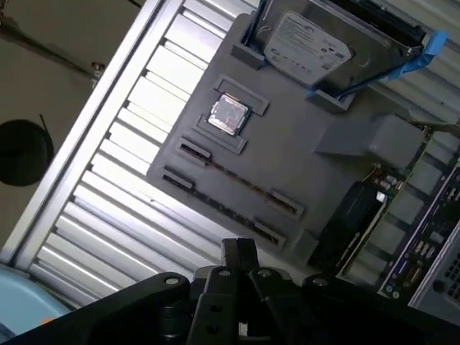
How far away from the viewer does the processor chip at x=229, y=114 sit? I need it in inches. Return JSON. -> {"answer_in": 13.1}
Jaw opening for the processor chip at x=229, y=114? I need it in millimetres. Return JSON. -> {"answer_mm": 35}
